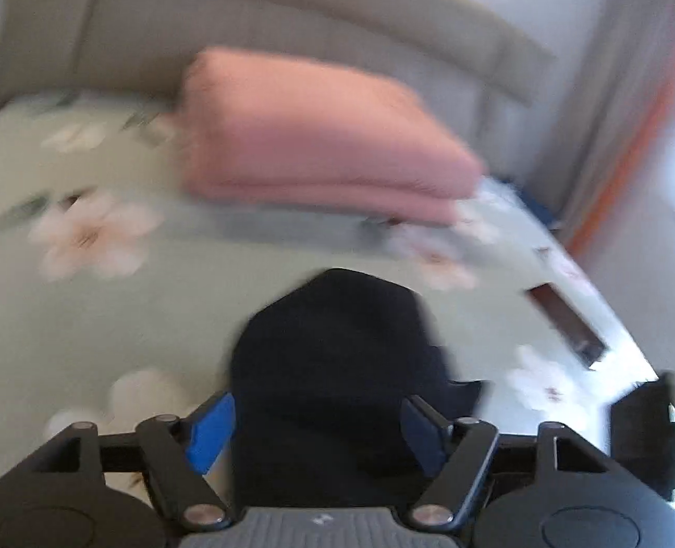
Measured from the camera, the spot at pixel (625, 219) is 53.8 inches away.
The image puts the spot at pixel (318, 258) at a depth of 25.3 inches.
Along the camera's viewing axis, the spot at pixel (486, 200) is 48.0 inches out.
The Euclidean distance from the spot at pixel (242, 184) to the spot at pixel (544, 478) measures 26.8 inches.
